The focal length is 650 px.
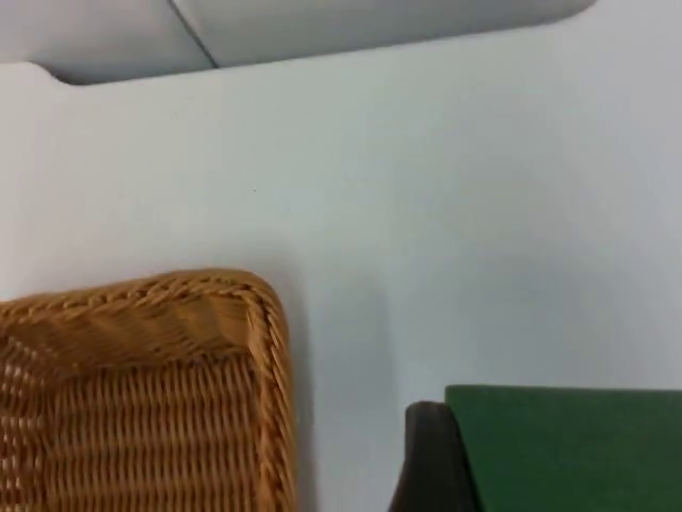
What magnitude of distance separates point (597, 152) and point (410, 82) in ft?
0.393

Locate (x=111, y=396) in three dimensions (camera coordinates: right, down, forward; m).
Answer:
(-0.134, 0.071, 0.384)

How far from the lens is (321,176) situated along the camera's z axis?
1.332 ft

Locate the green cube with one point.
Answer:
(565, 449)

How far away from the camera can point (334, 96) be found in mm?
419

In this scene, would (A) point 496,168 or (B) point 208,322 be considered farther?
(A) point 496,168

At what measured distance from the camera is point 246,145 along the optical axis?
1.393 ft

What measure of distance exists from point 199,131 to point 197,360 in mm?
157

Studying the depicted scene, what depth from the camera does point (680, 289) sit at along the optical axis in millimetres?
339

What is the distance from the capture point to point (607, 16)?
390 millimetres

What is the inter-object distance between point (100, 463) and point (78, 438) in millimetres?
20

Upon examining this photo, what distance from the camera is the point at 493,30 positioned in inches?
16.71

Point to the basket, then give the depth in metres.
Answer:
(140,396), 0.381 metres

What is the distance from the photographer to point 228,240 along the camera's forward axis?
0.408m

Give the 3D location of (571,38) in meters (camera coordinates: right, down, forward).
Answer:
(0.138, -0.141, 0.391)

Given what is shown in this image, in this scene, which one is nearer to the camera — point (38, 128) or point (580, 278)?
point (580, 278)

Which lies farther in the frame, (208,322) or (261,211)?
(261,211)

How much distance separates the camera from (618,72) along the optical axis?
14.92 inches

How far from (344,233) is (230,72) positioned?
147 millimetres
